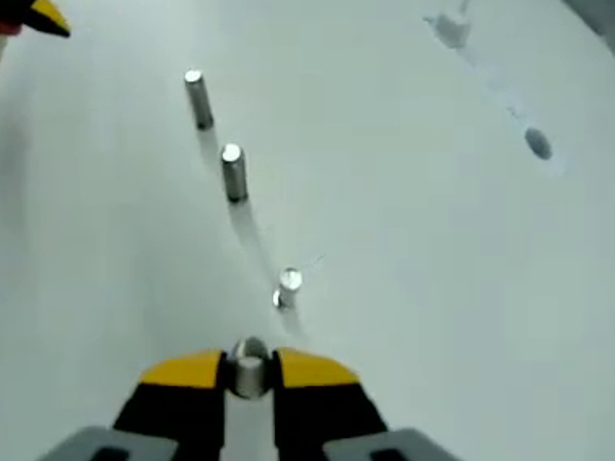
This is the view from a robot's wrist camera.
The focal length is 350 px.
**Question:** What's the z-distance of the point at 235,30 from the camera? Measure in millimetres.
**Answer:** roughly 327 mm

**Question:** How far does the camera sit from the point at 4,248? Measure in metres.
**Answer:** roughly 0.207 m

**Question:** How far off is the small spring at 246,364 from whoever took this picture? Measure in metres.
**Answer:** roughly 0.113 m

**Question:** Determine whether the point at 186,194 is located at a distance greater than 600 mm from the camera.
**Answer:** no

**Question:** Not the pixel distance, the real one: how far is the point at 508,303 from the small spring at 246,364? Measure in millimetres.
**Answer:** roughly 223 mm

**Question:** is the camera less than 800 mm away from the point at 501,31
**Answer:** yes

